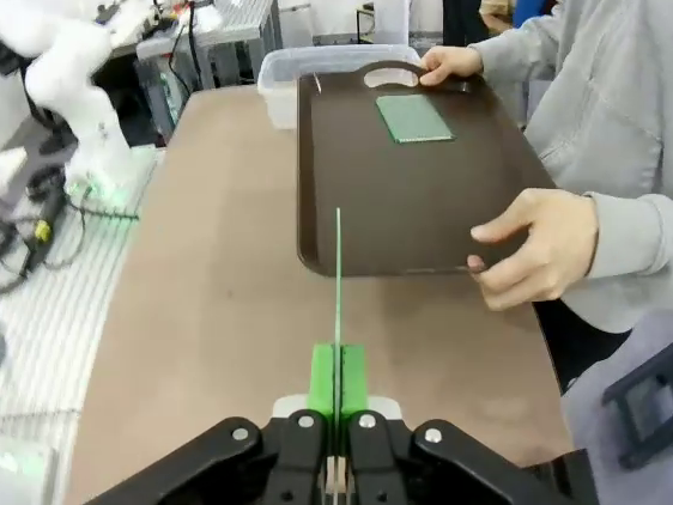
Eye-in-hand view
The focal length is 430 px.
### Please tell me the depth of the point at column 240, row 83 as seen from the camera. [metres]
2.382 meters

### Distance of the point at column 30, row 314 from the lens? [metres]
0.716 meters

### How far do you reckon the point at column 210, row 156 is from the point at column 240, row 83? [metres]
1.820 meters

